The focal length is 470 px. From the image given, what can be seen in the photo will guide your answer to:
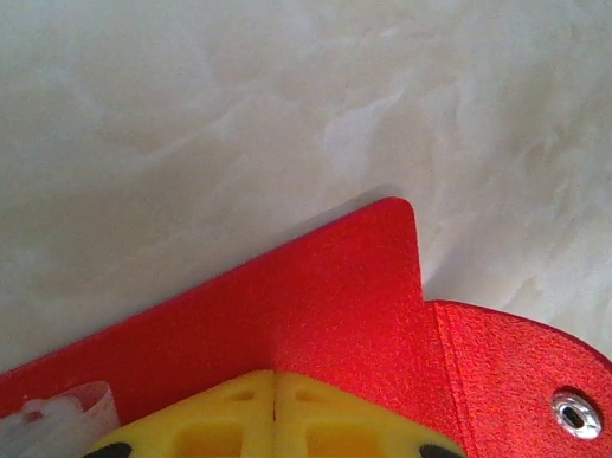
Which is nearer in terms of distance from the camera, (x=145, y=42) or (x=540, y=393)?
(x=145, y=42)

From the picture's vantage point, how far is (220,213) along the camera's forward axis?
8.1cm

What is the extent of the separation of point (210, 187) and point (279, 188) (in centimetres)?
1.4

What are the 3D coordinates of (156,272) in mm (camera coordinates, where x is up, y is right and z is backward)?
(-7, -25, -76)

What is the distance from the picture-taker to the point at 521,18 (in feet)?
0.372

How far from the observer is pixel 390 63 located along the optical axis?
0.094m

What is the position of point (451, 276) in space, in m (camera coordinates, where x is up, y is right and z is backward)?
(-0.012, 0.037, -0.121)

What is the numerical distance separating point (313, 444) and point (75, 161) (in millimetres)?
56

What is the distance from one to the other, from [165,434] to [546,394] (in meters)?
0.085

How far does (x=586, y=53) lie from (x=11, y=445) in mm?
160

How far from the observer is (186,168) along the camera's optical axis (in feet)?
0.247

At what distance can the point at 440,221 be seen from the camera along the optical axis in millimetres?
114

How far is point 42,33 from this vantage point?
0.195 ft

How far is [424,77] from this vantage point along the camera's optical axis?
10.0 cm

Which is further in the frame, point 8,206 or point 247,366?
point 247,366

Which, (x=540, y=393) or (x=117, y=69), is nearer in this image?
(x=117, y=69)

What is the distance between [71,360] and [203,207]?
3.2cm

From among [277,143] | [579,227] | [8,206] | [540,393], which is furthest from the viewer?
[579,227]

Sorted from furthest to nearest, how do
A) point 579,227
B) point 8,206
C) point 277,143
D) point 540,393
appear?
point 579,227
point 540,393
point 277,143
point 8,206

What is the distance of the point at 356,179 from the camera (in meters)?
0.096

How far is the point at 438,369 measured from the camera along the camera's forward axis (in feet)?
0.401

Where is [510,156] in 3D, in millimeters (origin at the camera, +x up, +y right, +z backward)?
(19, 52, -124)
